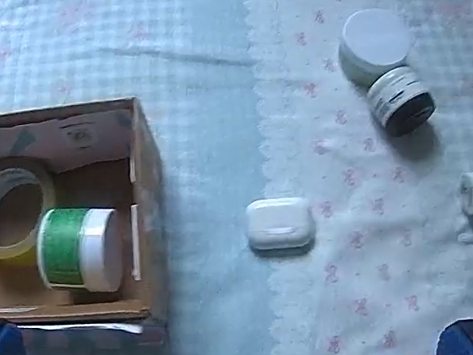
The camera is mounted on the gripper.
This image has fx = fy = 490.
From the camera's perspective, is 'to the right of the tape roll seen at 5,211' a wrong description of where the green-labelled jar seen at 77,251 is?
1: yes
2: no
2
Does a rightward nudge carry the green-labelled jar seen at 77,251 toward the centre or away from the centre of the image?
1: toward the centre
2: away from the centre
1
Sweeping your gaze up the frame from its lower edge, which would you notice first, the white-lidded jar seen at 374,45 or the tape roll seen at 5,211?
1: the white-lidded jar
2: the tape roll
2
If the tape roll seen at 5,211 and the dark-lidded jar seen at 399,101 were accidentally swapped, on which side of the tape roll seen at 5,211 would the dark-lidded jar seen at 399,101 then be, left or right?
1: left
2: right
1
